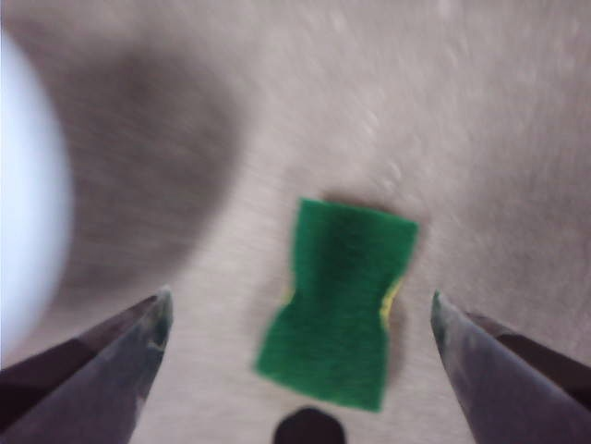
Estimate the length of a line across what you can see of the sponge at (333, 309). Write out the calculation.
True size ~ 9.7 cm
Endpoints: (315, 397), (355, 207)
Size in the image = sqrt((355 - 315)**2 + (397 - 207)**2) = 194 px
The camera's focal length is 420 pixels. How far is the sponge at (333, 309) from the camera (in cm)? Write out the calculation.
Distance from the camera = focal length * true size / size in the image = 420 * 9.7 / 194 = 21.0 cm
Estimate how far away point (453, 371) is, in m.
0.118
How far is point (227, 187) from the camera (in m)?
0.271
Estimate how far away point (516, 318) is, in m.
0.232
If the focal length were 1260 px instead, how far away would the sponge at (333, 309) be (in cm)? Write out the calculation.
Distance from the camera = focal length * true size / size in the image = 1260 * 9.7 / 194 = 63.0 cm
